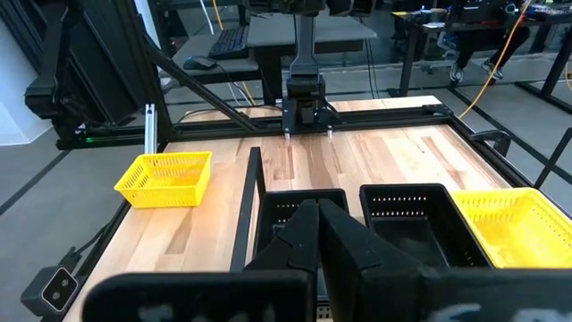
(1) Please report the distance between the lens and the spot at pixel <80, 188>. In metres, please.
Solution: 2.127 m
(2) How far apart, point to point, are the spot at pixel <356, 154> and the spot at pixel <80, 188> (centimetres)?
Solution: 226.4 cm
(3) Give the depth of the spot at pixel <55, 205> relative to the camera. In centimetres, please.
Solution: 197.8 cm
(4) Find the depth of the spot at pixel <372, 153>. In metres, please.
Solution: 0.662 m
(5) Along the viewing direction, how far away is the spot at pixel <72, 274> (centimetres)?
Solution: 44.2 cm
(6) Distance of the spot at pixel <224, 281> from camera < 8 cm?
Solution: yes
